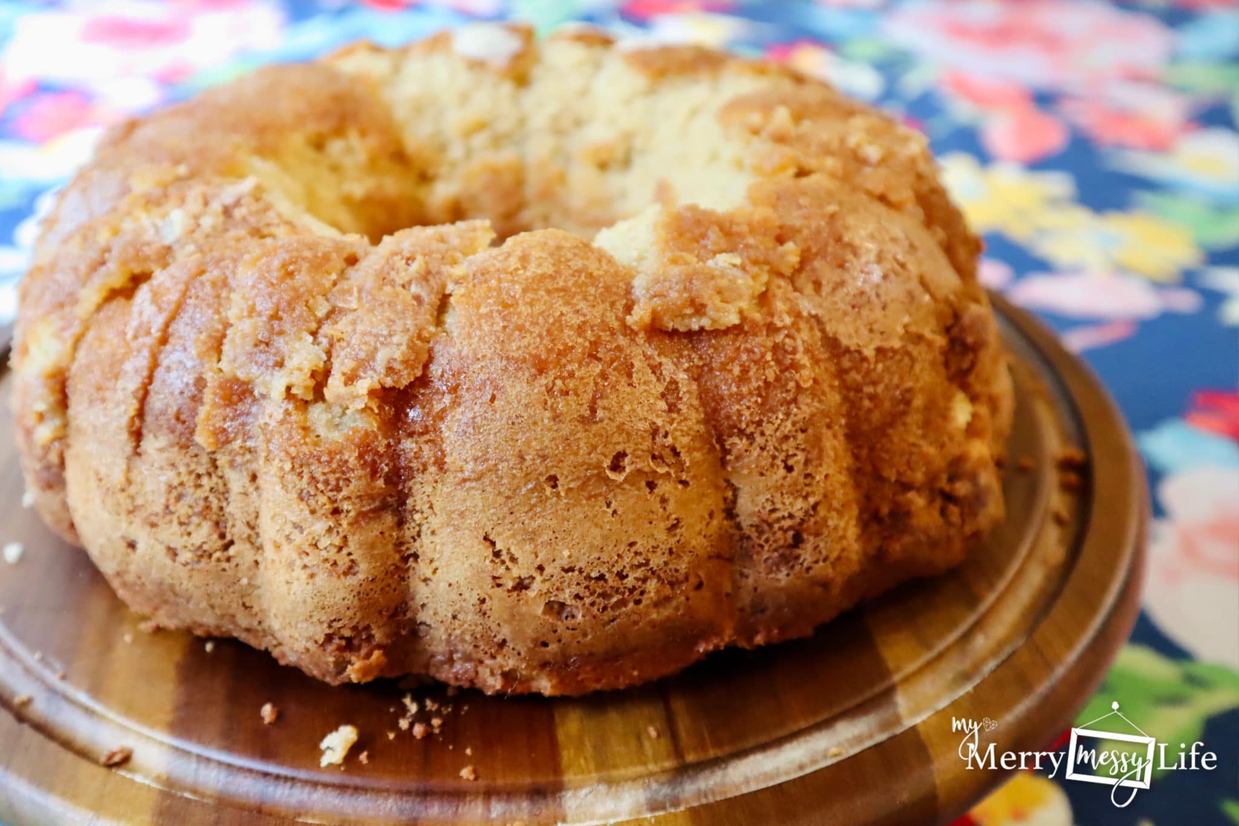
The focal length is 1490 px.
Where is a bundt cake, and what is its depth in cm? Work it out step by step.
Location: (509, 359)
Edges: (19, 367), (1000, 359)
Size in pixels = √((1000 - 19)² + (367 - 359)²) = 981 px
True size ≈ 24.5 cm
Distance from the camera = focal length · true size / size in pixels = 1490 · 24.5 / 981 = 37.2 cm
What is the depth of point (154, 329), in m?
0.365
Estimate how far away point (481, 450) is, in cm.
34.9
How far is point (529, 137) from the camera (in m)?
0.466
